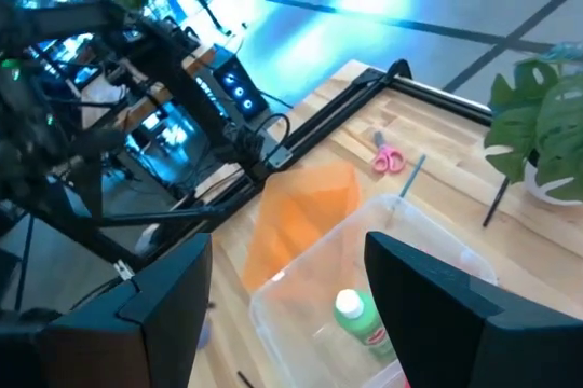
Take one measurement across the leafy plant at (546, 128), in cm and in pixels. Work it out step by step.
True size ≈ 15.0 cm
Endpoints: (546, 54), (546, 182)
Size in pixels = 182 - 54 = 128 px
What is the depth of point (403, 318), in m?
0.085
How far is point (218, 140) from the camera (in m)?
0.729
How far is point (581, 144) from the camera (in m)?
0.349
